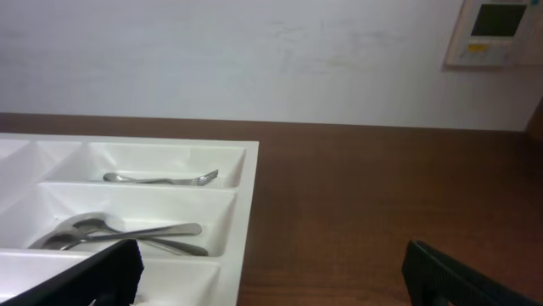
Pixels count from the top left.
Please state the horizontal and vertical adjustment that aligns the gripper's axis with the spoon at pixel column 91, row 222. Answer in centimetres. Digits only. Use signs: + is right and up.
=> -21.5, -14.1
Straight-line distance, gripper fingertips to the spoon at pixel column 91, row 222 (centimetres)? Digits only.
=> 31.9
